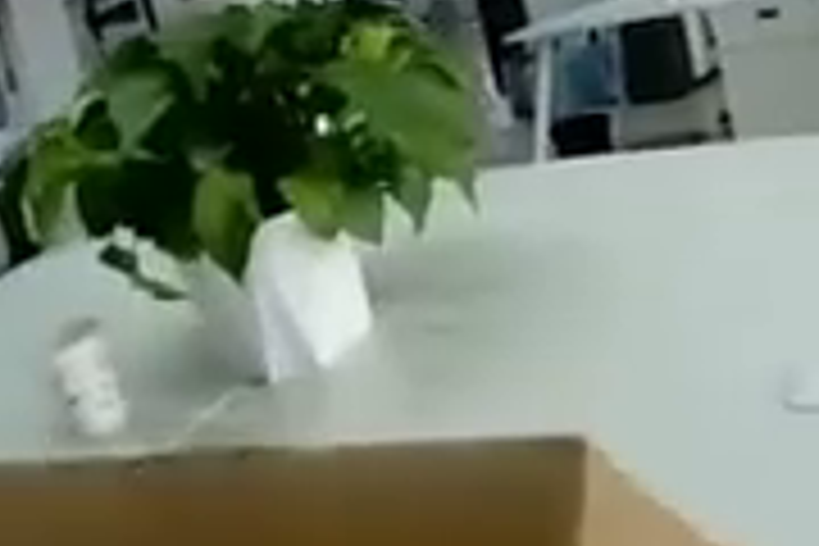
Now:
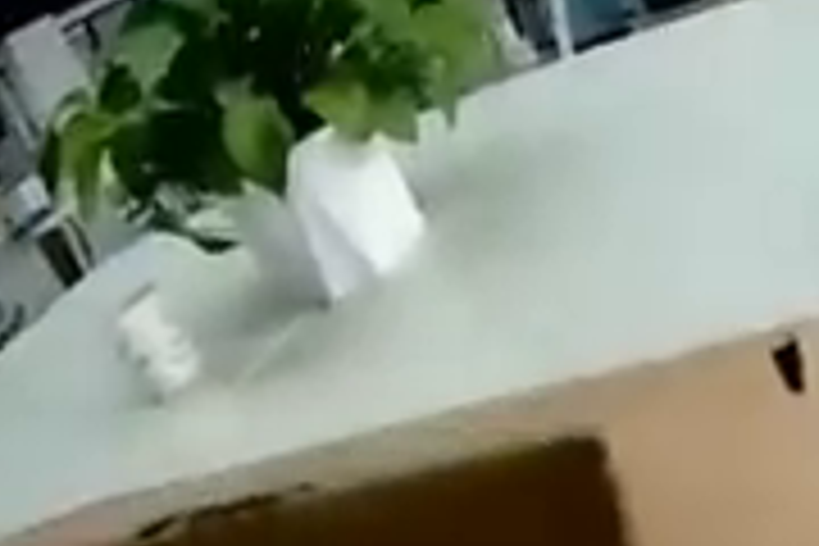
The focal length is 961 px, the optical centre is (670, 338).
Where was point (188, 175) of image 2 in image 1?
[150, 229]
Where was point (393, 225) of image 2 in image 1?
[342, 320]
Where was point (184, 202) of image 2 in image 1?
[141, 247]
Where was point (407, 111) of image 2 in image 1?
[376, 209]
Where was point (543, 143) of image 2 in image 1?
[506, 257]
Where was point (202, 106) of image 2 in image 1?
[177, 164]
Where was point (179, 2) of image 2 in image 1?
[176, 59]
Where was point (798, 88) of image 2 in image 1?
[768, 265]
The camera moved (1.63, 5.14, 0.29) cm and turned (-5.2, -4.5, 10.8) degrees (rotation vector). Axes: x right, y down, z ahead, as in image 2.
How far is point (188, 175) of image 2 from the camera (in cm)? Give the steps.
Match in image 1: (150, 229)
Lens distortion: too large to triangulate
Depth by eye ≈ 63.1 cm
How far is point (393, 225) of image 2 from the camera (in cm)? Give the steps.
Match in image 1: (342, 320)
Lens distortion: too large to triangulate
Depth by eye ≈ 74.9 cm
